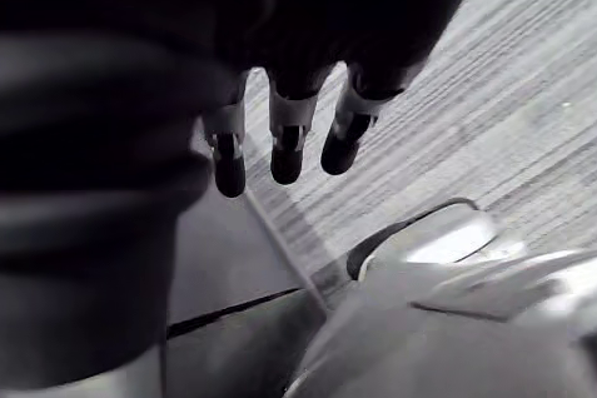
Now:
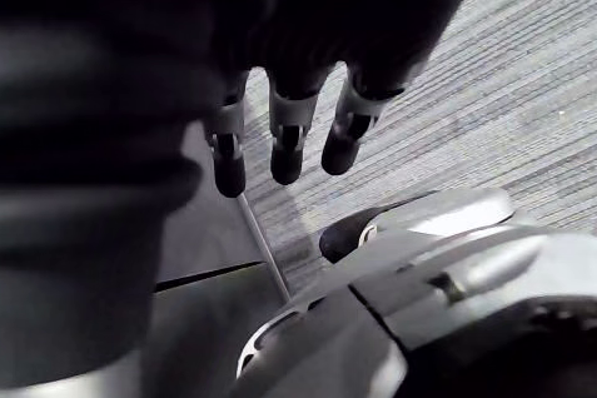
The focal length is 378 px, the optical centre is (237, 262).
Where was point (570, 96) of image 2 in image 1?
[570, 89]
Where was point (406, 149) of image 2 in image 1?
[417, 163]
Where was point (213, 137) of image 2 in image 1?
on the gripper
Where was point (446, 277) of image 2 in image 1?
moved
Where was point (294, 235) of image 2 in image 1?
[321, 262]
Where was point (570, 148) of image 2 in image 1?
[582, 137]
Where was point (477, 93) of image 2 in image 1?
[478, 99]
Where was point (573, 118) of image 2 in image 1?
[579, 108]
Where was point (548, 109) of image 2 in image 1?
[552, 104]
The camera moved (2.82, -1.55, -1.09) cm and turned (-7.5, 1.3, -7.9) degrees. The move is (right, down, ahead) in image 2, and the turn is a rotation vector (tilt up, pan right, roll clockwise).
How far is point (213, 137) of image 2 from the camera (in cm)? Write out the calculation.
In image 1: it moves with the camera, so can't triangulate
Estimated depth ≈ 13.8 cm
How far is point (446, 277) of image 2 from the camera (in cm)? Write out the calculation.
In image 1: it moved, so can't triangulate
Estimated depth ≈ 7.7 cm
